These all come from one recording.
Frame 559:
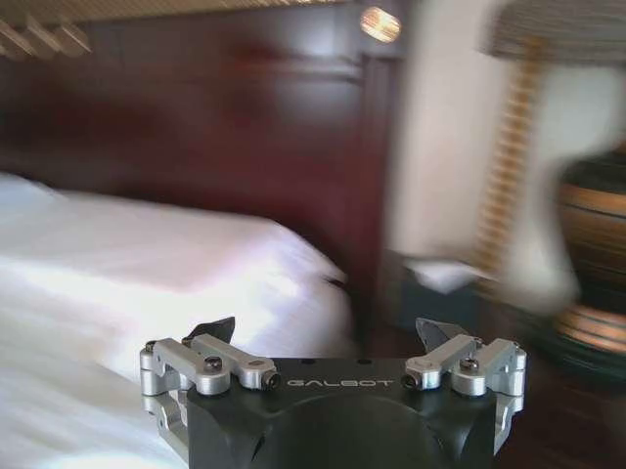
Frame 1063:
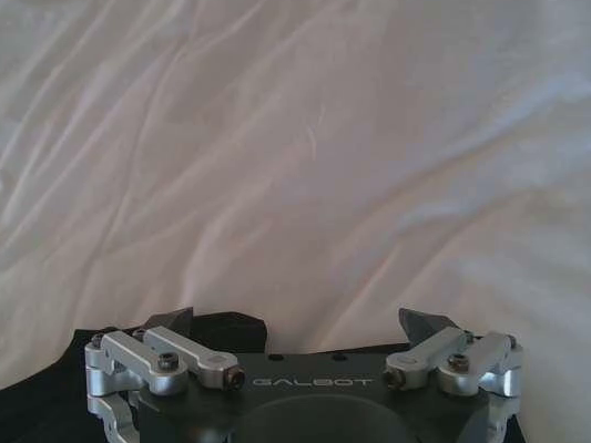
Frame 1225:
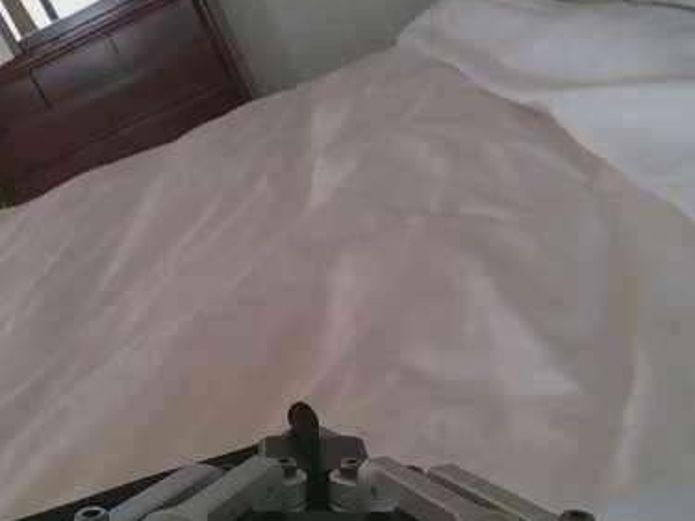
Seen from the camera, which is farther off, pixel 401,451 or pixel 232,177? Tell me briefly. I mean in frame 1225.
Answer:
It would be pixel 232,177.
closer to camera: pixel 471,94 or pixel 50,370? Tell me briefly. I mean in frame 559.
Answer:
Should be pixel 50,370.
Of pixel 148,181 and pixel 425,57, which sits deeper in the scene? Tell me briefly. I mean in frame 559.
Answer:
Probably pixel 148,181.
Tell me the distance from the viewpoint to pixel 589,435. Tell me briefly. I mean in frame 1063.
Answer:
222 mm.
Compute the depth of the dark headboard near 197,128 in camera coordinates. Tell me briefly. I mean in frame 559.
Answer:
Its depth is about 917 mm.
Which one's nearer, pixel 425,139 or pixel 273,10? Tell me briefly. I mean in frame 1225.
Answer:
I'd say pixel 425,139.
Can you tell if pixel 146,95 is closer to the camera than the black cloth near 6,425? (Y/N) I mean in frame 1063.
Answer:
N
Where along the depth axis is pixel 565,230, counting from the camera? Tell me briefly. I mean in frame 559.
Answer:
565 mm.
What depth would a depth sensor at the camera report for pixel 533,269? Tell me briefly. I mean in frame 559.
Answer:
It's about 864 mm away.
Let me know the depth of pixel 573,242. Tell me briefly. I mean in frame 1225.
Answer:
The camera is 537 mm from pixel 573,242.
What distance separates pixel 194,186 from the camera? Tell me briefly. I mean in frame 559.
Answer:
974 mm or so.
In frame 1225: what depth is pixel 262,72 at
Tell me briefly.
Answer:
It's 3184 mm away.
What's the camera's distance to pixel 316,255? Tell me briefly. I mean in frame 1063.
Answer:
About 308 mm.
